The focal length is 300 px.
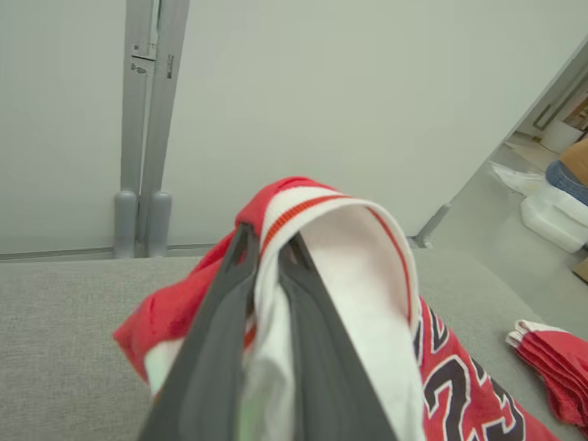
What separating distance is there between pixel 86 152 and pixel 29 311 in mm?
349

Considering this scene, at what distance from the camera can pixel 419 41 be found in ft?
1.953

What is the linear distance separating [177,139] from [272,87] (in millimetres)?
200

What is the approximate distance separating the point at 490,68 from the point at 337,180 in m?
0.438

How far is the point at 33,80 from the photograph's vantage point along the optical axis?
371mm

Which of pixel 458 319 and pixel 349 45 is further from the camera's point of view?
pixel 349 45

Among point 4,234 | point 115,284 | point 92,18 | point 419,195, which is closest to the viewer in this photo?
point 115,284

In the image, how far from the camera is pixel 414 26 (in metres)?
0.569

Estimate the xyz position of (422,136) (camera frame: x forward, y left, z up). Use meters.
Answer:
(0.791, -0.329, 0.217)

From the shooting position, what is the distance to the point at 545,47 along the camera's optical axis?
0.756 meters

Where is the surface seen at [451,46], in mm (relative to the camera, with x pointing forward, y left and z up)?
(638, -329, 365)

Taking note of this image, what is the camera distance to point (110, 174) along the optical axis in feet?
1.697

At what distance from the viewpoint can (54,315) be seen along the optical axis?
8.90 inches

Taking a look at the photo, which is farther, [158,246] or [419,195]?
[419,195]

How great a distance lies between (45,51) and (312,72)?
425 mm

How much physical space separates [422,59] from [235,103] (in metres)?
0.405

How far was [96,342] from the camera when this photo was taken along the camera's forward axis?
22.4cm

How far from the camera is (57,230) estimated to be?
0.551m

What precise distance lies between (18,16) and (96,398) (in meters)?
0.464

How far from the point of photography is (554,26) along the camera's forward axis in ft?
2.373

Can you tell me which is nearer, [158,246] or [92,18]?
[92,18]

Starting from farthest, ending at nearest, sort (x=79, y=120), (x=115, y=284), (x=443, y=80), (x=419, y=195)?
(x=419, y=195), (x=443, y=80), (x=79, y=120), (x=115, y=284)

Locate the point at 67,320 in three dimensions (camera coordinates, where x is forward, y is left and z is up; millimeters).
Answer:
(227, 188, -85)
